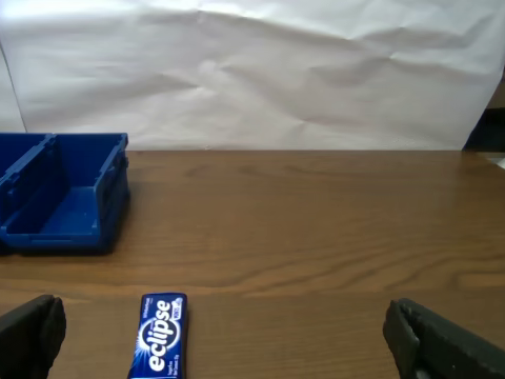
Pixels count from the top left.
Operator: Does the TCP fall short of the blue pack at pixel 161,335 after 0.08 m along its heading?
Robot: Yes.
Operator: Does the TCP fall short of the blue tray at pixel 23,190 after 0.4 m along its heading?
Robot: No.
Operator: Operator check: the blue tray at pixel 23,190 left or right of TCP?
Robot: Left.
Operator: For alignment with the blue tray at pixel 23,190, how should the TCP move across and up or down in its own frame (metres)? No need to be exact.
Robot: Left 0.22 m, down 0.10 m.
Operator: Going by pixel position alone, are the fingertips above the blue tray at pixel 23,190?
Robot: No.
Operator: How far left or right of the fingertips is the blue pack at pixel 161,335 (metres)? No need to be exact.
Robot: Left 0.05 m.
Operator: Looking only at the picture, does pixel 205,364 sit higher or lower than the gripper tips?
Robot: Lower.
